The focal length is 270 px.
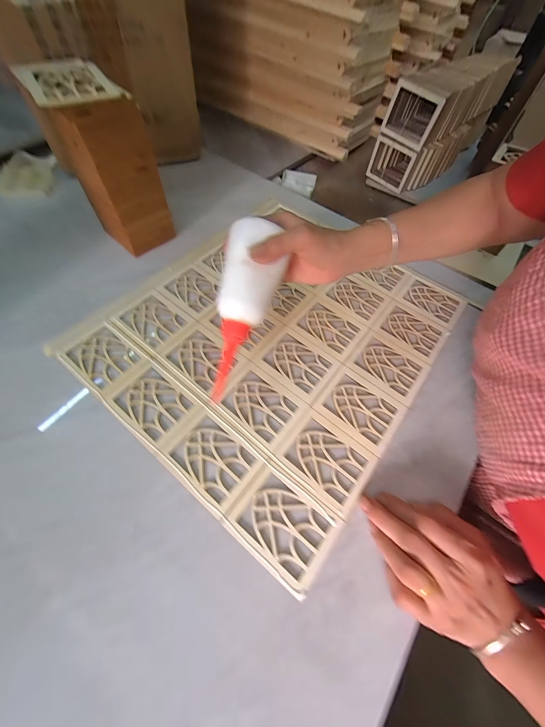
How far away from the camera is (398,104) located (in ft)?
1.632

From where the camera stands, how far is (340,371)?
326 mm

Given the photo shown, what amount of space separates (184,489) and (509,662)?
0.930 ft

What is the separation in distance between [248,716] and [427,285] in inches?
19.27

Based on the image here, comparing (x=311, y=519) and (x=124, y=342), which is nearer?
(x=311, y=519)

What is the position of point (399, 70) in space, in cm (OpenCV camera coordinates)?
(26.2, -60.4, 56.1)

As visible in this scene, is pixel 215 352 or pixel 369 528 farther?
pixel 215 352

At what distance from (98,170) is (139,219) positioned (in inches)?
2.73

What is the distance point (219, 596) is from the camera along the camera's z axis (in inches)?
8.69

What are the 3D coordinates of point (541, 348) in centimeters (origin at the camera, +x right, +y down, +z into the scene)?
(17.0, -0.9, 17.2)

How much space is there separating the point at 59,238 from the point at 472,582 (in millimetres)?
631

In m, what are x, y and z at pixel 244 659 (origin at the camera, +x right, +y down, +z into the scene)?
(-0.021, 0.220, 0.202)

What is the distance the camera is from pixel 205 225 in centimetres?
45.8

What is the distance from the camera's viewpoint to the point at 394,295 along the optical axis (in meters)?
0.394

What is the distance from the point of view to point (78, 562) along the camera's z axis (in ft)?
0.732

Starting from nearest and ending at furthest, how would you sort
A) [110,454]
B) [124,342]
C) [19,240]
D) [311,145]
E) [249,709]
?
[249,709]
[110,454]
[124,342]
[19,240]
[311,145]

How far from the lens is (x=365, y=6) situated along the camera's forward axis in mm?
419

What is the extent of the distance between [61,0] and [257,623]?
0.763m

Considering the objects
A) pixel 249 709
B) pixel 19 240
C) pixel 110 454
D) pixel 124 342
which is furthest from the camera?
pixel 19 240

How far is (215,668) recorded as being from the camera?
198mm

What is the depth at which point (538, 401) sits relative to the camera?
170mm

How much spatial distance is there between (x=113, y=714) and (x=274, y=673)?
111 millimetres
